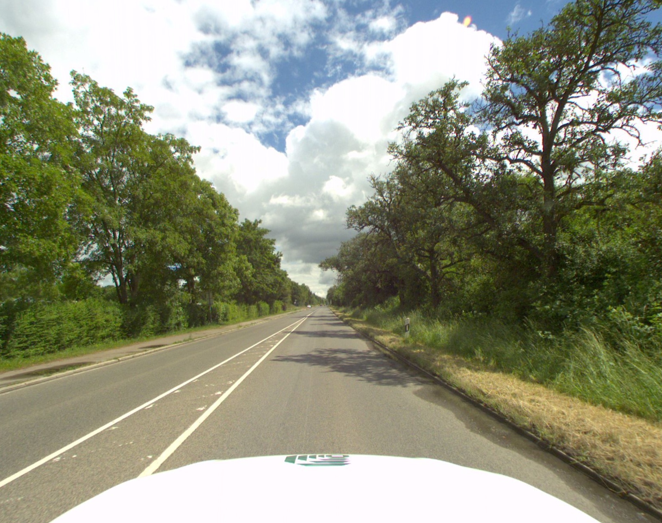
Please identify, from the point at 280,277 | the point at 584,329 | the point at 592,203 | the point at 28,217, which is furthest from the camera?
the point at 280,277

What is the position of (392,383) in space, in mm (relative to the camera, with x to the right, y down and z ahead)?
(1187, 2390, 7681)

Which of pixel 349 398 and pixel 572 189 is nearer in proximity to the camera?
pixel 349 398

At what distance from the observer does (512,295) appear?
12.8 m

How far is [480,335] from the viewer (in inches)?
471

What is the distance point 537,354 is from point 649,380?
320cm

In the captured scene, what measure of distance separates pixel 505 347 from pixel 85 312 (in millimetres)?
16791

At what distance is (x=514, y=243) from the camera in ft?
38.7

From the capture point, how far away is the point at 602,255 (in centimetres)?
1082

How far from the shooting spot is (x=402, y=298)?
1253 inches

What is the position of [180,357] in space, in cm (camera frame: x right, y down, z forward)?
(-504, 315, 1268)

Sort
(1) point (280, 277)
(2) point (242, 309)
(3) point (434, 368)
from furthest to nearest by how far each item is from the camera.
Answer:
1. (1) point (280, 277)
2. (2) point (242, 309)
3. (3) point (434, 368)

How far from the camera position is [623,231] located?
11282mm

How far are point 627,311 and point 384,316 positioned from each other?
22.0 meters

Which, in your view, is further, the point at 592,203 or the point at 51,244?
the point at 51,244

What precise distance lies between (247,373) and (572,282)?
881 centimetres

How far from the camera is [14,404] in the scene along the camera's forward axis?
6628 millimetres

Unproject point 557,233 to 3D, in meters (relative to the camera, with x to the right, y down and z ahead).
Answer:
(5.98, -0.69, 10.98)

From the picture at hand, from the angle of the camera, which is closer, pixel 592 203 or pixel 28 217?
pixel 592 203

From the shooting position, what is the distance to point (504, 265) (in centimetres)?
1433

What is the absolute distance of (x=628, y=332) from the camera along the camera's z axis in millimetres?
7674

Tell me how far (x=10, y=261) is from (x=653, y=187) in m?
17.3

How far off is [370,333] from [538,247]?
8.92 metres
